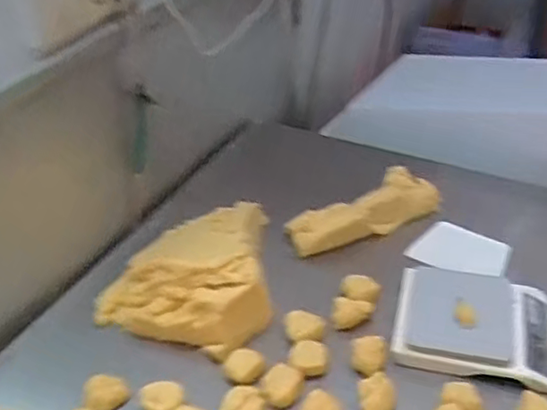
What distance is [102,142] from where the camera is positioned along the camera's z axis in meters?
0.930

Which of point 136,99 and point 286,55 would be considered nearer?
point 136,99

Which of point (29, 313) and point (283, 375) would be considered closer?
point (283, 375)

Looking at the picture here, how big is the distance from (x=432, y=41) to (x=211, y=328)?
1.404 meters

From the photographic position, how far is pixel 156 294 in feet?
2.621

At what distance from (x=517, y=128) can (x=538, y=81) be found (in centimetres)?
9.5

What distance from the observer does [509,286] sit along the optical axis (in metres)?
0.795

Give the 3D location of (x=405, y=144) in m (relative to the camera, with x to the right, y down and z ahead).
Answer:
(0.291, -0.134, 1.351)

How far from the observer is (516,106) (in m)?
1.147

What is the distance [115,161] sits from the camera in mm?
949

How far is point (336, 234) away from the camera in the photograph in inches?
35.58

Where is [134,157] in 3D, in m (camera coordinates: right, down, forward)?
(-0.222, -0.077, 0.970)

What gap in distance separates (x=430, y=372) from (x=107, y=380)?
389 mm

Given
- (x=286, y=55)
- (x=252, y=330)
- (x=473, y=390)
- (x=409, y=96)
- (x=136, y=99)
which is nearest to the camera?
(x=473, y=390)

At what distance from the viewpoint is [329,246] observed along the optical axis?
0.903 metres

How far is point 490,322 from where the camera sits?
2.563 ft

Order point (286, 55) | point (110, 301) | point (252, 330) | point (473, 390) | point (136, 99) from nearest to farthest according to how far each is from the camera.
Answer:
point (473, 390)
point (252, 330)
point (110, 301)
point (136, 99)
point (286, 55)

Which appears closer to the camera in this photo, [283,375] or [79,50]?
[283,375]

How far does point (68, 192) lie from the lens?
88.5 cm

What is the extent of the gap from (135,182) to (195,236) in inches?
7.48

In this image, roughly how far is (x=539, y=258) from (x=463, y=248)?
0.375ft

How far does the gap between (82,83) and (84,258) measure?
263mm

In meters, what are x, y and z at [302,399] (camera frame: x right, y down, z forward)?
(0.033, 0.226, 0.705)
